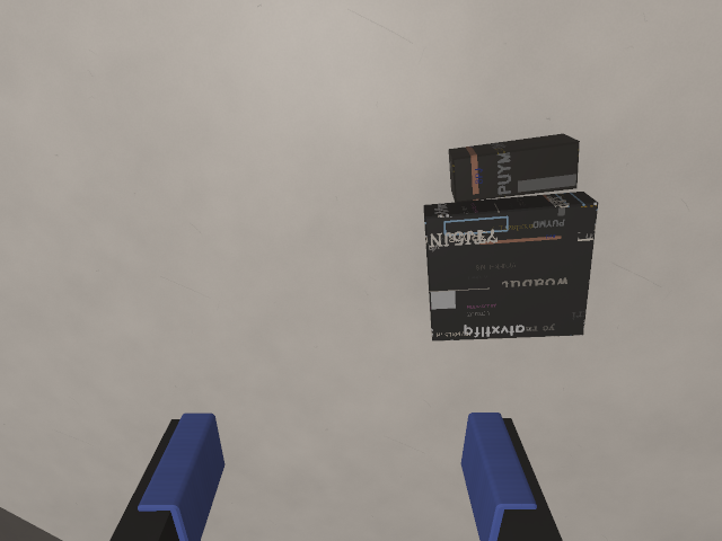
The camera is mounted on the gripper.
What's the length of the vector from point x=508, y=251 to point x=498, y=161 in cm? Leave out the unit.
4
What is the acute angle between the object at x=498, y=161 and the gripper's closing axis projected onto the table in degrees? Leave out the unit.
9
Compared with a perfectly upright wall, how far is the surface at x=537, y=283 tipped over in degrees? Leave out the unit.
90
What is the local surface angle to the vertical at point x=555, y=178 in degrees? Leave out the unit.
90
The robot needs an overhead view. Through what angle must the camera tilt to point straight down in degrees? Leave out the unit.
26
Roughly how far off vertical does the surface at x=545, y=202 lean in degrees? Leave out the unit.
1
